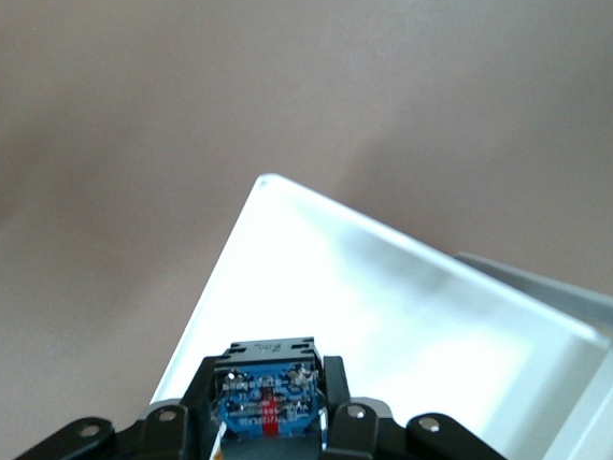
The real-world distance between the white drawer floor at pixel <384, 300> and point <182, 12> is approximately 31.8 cm.
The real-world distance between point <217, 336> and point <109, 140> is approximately 21.1 cm.
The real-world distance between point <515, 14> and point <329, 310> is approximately 31.5 cm.
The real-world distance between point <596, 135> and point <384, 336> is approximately 27.2 cm.
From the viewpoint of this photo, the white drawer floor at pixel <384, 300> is 35.3 cm away.
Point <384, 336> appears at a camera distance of 35.0 cm.
